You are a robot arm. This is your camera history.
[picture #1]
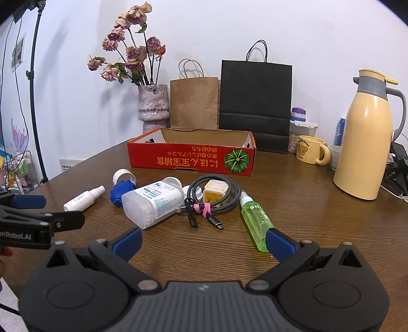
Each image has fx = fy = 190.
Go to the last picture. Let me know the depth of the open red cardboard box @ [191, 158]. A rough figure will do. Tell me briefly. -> The open red cardboard box @ [191, 158] sits about 0.46 m away.
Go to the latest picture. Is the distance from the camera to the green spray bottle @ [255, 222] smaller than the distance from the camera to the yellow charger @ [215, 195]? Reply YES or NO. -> YES
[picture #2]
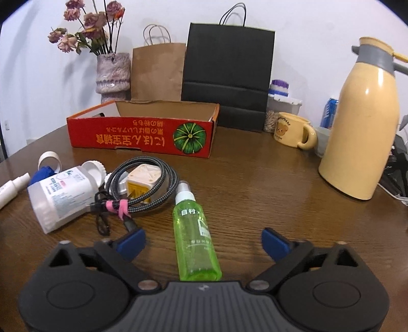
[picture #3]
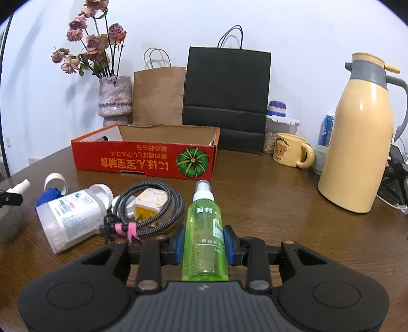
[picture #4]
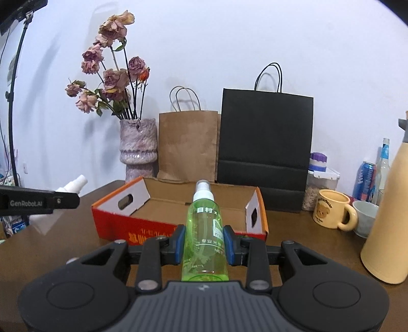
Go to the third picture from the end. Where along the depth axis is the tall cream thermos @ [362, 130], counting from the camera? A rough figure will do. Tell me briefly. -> 0.23 m, roughly.
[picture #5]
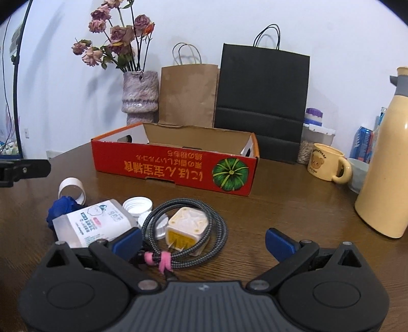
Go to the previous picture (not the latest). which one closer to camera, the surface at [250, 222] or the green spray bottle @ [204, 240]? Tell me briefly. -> Pretty sure it's the green spray bottle @ [204, 240].
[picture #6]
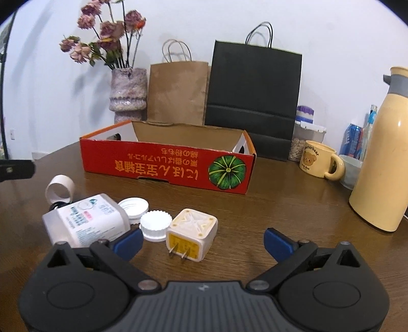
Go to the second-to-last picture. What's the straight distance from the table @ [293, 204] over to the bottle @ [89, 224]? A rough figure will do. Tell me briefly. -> Roughly 0.31 m in a straight line.
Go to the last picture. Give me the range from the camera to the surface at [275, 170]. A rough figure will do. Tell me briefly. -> 0.44 m, roughly.
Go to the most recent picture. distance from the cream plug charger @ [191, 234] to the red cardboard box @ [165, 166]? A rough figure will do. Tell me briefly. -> About 0.16 m.
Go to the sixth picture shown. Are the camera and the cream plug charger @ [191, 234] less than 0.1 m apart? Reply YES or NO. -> NO
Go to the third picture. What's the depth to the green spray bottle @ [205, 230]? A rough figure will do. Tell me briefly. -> I'd say 0.12 m.
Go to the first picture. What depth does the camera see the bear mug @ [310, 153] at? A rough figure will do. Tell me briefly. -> Depth: 0.54 m.
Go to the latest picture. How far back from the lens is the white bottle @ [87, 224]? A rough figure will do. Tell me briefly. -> I'd say 0.15 m.
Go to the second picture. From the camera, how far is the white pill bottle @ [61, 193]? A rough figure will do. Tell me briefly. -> Around 0.16 m.
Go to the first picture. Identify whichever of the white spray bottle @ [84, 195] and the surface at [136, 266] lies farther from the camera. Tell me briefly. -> The white spray bottle @ [84, 195] is more distant.
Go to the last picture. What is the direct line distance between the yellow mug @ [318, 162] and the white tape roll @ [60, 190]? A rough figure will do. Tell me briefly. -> approx 0.56 m
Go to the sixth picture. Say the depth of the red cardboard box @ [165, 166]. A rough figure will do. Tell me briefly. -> It's about 0.31 m away.
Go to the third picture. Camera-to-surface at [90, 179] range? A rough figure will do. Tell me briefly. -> It's 0.34 m away.
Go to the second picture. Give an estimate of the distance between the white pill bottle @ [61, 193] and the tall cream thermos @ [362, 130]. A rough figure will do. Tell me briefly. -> Looks like 0.44 m.
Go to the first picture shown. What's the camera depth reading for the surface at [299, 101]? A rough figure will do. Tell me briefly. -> Its depth is about 0.65 m.
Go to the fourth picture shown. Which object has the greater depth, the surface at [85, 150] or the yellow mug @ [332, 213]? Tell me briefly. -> The more distant is the surface at [85, 150].
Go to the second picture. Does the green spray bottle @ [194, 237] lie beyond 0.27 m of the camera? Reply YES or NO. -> NO
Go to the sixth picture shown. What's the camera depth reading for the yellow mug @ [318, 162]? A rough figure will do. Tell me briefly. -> Somewhere near 0.42 m.
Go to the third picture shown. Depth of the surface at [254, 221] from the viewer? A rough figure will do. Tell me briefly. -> Approximately 0.26 m.
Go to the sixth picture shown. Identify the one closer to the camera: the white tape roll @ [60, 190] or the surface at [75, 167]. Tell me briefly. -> The white tape roll @ [60, 190] is in front.
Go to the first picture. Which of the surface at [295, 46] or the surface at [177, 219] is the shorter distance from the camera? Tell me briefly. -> I'd say the surface at [177, 219].
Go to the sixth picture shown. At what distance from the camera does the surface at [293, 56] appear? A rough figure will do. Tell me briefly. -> Close to 0.39 m.
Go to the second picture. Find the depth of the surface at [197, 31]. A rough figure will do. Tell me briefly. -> 0.42 m or so.
